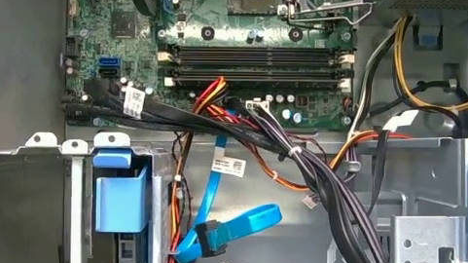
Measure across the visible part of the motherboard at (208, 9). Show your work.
Actual size ≈ 23.9 cm
Edge pixels: (69, 4), (357, 16)
Size in the image = √((357 − 69)² + (16 − 4)²) = 288 px
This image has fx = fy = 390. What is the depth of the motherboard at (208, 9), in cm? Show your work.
Depth = focal length × actual size ÷ size in the image = 390 × 23.9 ÷ 288 = 32.4 cm
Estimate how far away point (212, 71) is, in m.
0.32
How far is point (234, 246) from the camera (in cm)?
34.3
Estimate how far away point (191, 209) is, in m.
0.33
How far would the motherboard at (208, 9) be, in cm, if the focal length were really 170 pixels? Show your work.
Depth = focal length × actual size ÷ size in the image = 170 × 23.9 ÷ 288 = 14.1 cm
